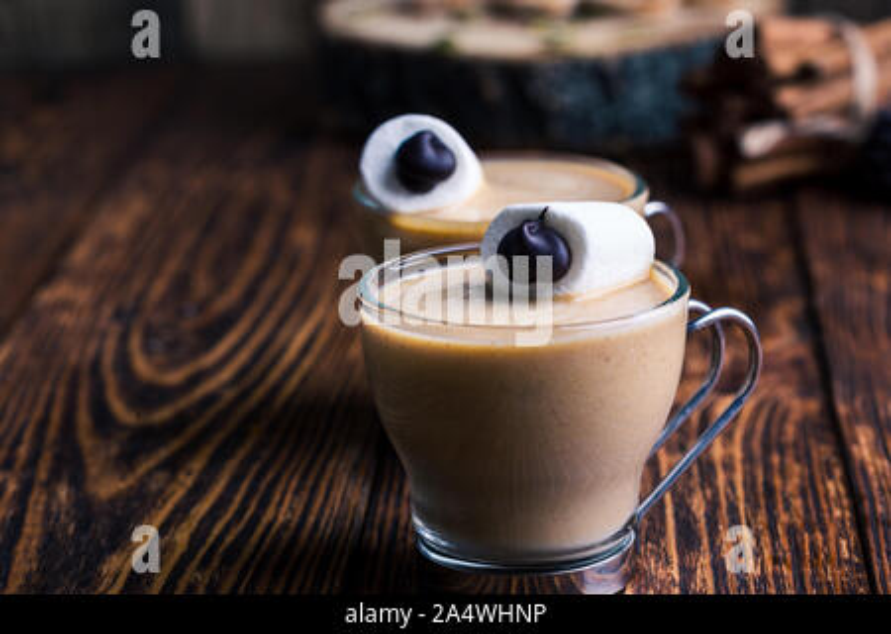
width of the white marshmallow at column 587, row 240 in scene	2.4 cm.
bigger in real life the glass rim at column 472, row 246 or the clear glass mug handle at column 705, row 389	The glass rim.
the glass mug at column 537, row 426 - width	8.7 cm.
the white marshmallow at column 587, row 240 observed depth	52.2 cm.
